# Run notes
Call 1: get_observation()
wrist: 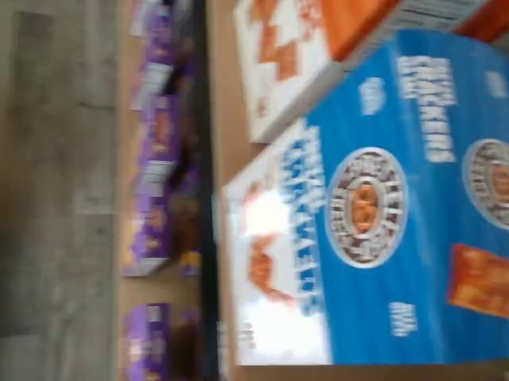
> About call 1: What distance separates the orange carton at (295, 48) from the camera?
~0.356 m
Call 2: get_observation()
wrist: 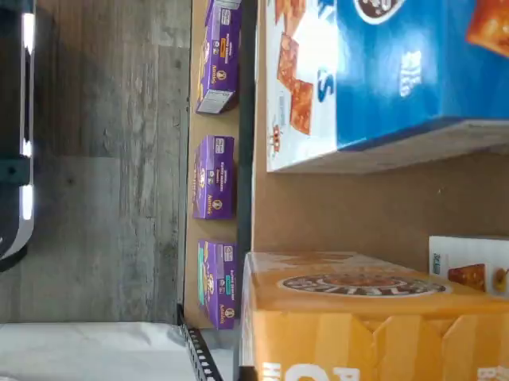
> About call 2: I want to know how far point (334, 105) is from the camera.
~0.214 m
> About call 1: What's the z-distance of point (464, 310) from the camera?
~0.182 m
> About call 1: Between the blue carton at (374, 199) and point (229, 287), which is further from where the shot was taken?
point (229, 287)
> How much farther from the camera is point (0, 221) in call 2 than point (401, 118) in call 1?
0.453 m
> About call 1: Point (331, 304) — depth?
~0.244 m
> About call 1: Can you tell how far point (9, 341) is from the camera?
~0.925 m
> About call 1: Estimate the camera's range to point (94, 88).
~1.164 m
